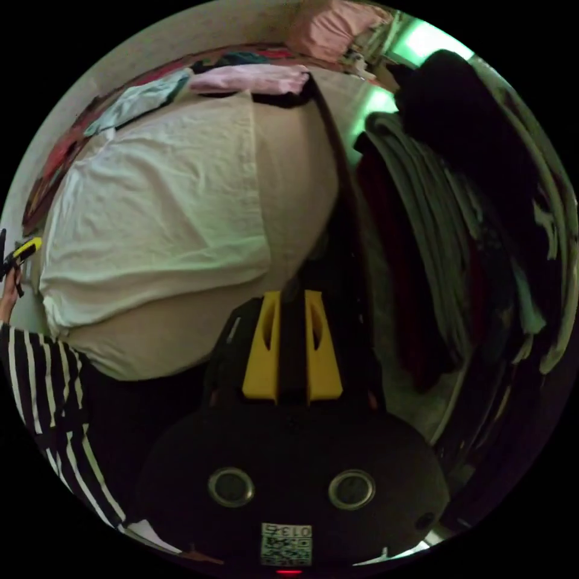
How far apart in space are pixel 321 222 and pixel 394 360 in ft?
0.802

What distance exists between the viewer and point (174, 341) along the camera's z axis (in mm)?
221

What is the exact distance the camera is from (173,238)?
22.1cm

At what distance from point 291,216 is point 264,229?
0.049 meters

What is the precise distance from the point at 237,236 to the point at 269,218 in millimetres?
58

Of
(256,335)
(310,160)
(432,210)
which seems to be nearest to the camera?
(256,335)

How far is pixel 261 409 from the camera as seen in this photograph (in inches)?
1.92

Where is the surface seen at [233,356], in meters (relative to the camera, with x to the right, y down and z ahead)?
(-0.027, 0.027, 0.073)

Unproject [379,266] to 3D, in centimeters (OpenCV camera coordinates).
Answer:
(12.1, -4.1, 21.3)

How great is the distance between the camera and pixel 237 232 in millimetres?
237

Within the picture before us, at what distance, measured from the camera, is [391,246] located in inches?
7.78

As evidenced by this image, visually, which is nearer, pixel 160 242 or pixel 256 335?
pixel 256 335

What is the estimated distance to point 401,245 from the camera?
0.602ft

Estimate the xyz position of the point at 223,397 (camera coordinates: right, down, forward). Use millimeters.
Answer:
(-27, 40, 56)

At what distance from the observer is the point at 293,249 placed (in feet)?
0.832

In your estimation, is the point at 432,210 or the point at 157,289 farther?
the point at 157,289

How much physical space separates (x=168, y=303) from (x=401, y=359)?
360mm

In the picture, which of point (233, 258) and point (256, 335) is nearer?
point (256, 335)

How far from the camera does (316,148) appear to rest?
0.266m

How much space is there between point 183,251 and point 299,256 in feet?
0.593

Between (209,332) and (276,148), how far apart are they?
1.147 ft

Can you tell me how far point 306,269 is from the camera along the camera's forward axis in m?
0.261

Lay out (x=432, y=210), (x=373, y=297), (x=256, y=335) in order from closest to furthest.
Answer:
(x=256, y=335), (x=432, y=210), (x=373, y=297)
